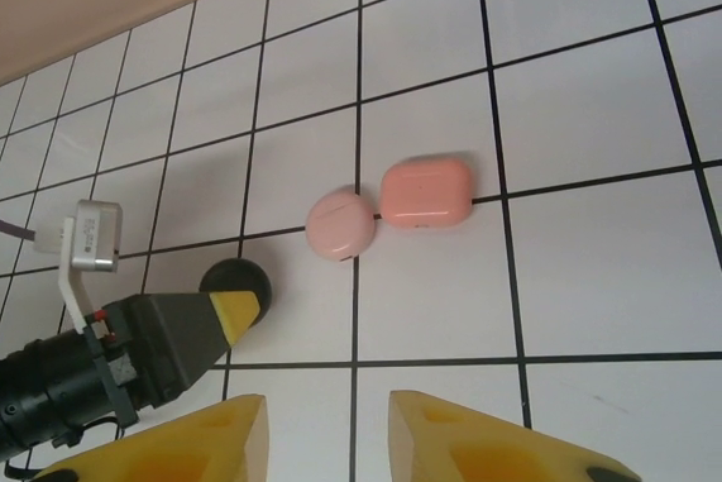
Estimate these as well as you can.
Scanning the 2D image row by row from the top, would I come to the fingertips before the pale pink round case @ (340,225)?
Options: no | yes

no

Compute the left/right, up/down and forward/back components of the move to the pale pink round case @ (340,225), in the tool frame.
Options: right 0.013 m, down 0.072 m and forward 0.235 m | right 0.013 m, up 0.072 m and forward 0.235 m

right 0.013 m, down 0.072 m and forward 0.235 m

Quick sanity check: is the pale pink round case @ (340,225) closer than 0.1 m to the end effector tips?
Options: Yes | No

No

